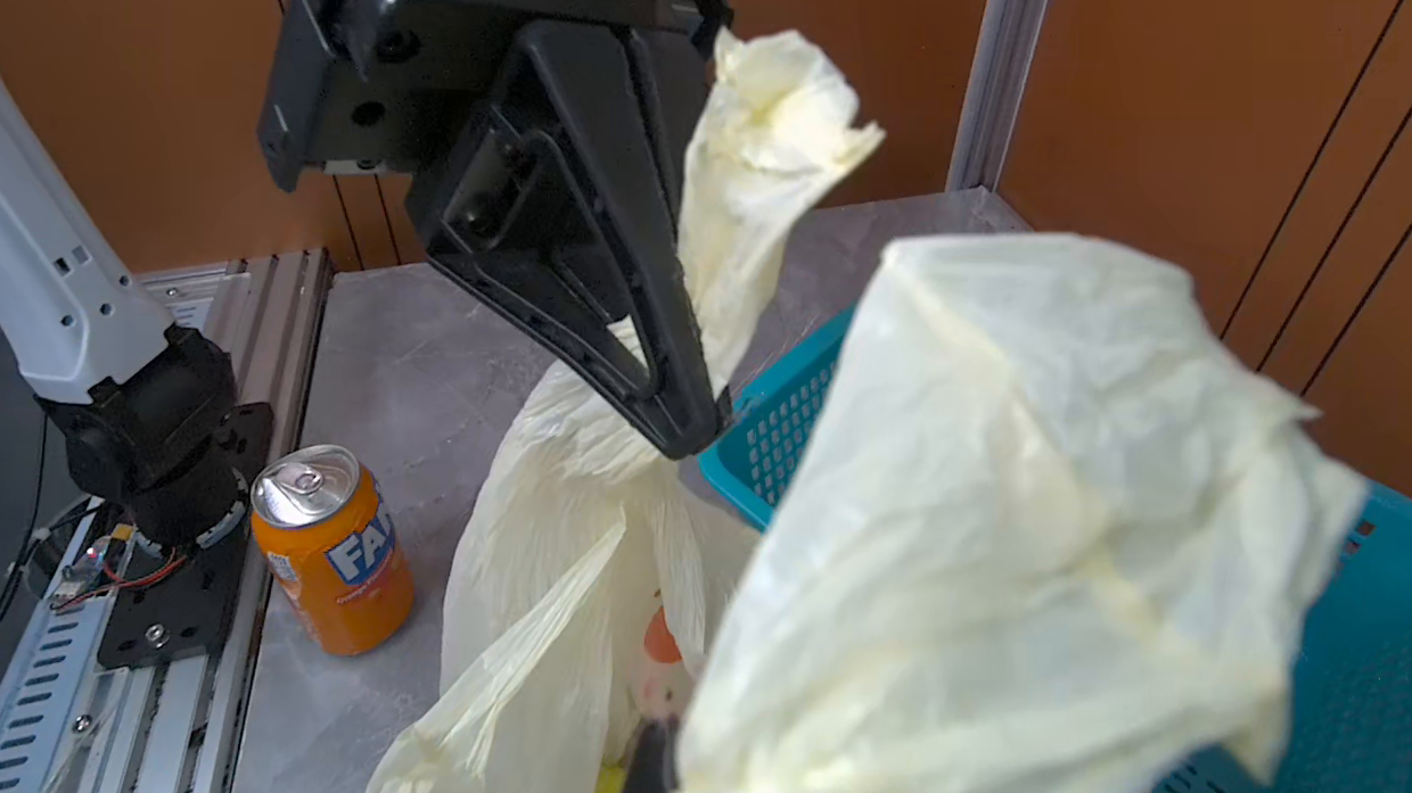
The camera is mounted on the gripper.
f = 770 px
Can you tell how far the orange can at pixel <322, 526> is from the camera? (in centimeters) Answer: About 40.2 cm from the camera.
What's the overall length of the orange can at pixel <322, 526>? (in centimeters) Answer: Around 12.1 cm long.
